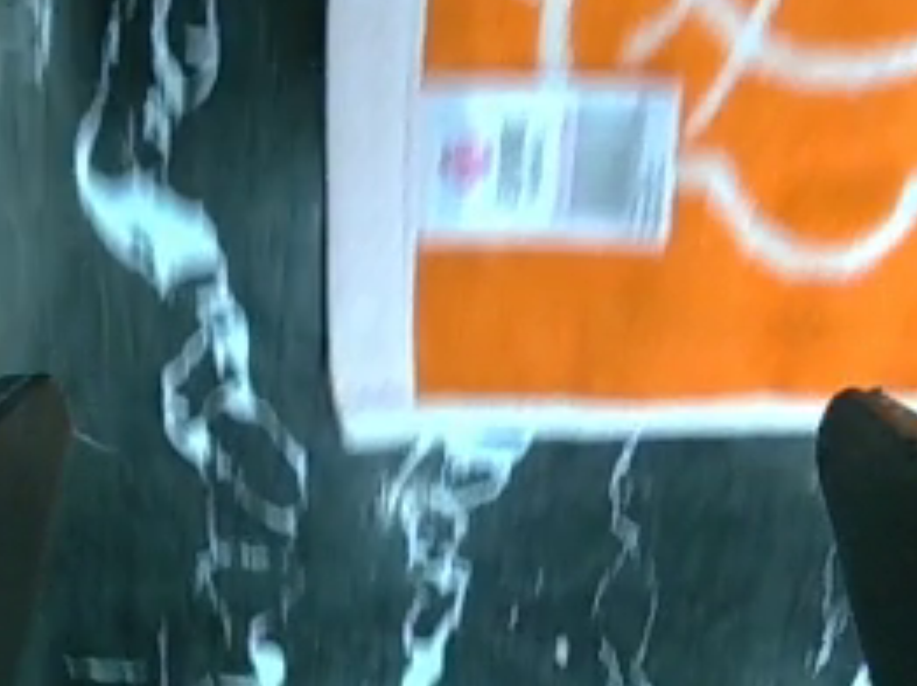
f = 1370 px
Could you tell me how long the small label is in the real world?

My estimate is 4.7 centimeters.

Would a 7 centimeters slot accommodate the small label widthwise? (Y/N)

Y

